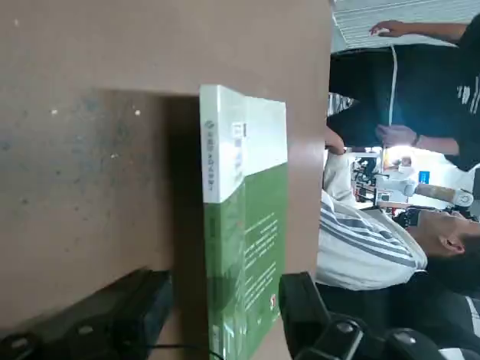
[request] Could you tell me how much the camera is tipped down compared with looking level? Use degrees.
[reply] 27°
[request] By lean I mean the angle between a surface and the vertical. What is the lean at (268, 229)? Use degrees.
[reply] 87°
